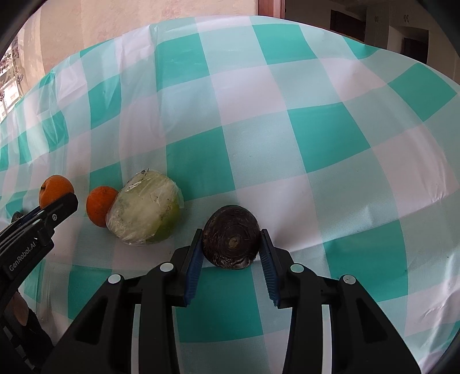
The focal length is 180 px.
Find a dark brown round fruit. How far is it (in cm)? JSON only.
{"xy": [230, 237], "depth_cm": 10.7}
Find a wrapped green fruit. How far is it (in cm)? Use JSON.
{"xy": [143, 211], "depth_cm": 11.1}
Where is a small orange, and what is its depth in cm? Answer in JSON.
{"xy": [99, 206], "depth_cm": 11.9}
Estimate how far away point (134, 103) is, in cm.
15.2
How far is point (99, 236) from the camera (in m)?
0.130
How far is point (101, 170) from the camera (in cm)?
16.1
